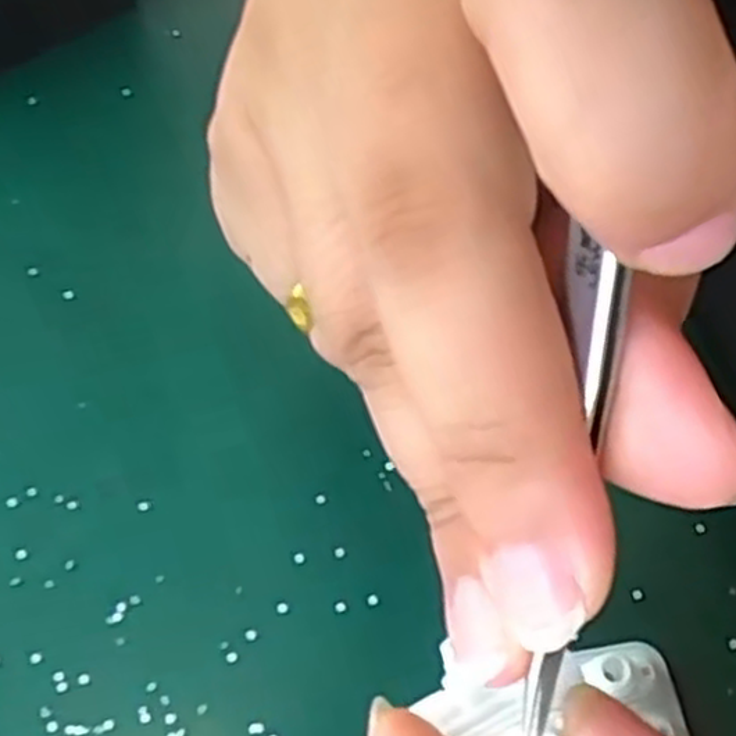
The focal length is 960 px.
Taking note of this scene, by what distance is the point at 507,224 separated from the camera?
102 millimetres

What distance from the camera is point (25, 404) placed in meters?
0.229

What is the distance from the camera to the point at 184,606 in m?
0.205

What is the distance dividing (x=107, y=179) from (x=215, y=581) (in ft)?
0.395

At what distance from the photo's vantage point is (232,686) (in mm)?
197

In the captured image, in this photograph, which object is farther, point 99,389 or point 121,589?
point 99,389

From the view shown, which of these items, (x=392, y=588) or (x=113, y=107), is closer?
(x=392, y=588)

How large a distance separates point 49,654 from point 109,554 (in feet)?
0.075

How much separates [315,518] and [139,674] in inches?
1.89

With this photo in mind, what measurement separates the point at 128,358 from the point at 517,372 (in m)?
0.155

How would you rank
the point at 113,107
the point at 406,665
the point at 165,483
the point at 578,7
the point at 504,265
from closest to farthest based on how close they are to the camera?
the point at 578,7, the point at 504,265, the point at 406,665, the point at 165,483, the point at 113,107

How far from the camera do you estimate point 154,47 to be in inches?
11.66

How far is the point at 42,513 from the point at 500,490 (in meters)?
0.140

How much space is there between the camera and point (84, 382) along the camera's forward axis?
232mm

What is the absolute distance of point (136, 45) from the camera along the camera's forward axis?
0.295 metres

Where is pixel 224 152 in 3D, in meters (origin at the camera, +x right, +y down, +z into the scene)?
(-0.021, -0.032, 0.141)

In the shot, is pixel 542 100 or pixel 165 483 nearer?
pixel 542 100

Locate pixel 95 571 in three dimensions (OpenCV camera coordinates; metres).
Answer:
(-0.058, 0.043, 0.209)

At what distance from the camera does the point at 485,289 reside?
10.1cm

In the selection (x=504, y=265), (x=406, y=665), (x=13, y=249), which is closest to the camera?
(x=504, y=265)

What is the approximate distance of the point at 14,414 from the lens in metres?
0.227

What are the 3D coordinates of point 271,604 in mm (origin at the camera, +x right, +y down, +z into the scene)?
(-20, 50, 205)

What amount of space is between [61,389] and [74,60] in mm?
113
